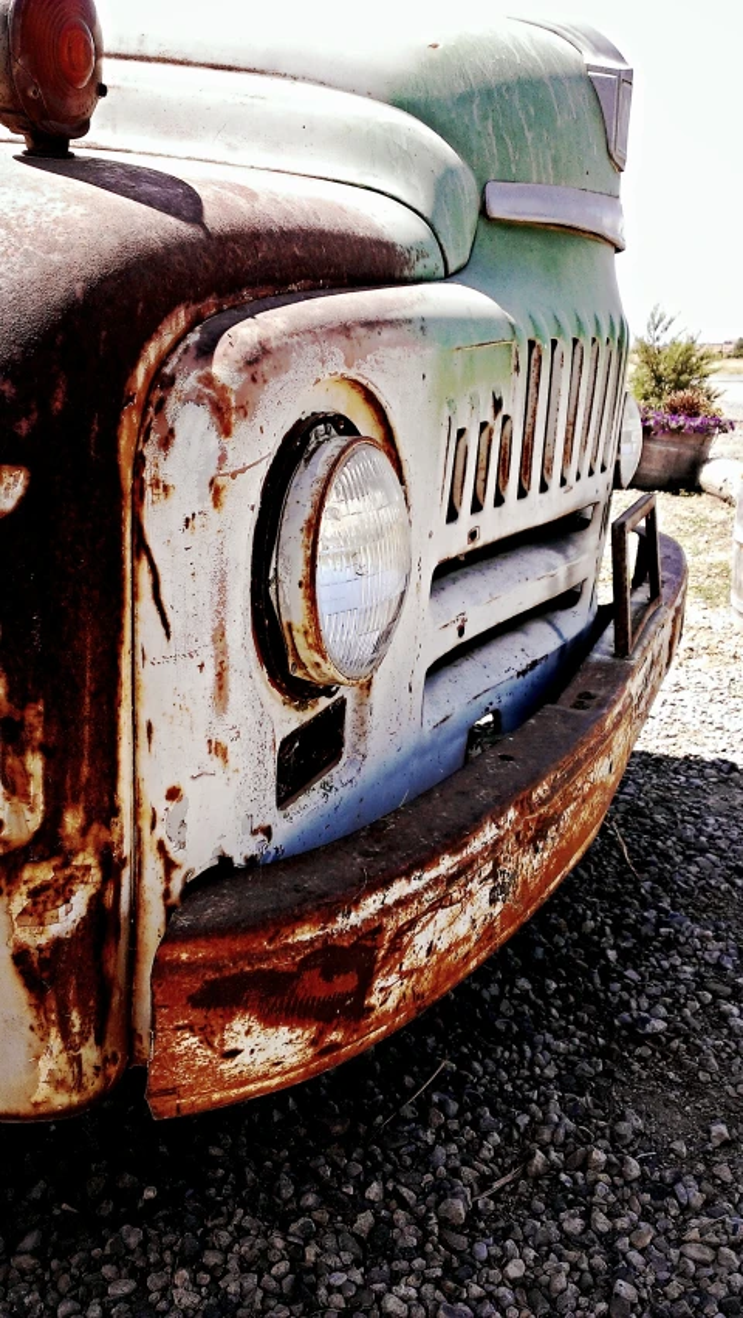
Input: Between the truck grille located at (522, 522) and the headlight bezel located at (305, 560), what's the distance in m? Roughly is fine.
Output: I get 0.5m.
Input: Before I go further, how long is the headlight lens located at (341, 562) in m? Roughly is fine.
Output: Maybe 0.2m.
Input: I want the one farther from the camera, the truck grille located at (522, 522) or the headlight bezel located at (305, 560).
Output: Farther: the truck grille
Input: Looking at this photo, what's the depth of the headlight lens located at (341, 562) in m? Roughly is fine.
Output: Approximately 1.3m.
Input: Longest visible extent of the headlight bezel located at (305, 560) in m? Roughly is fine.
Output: 0.2m or so.
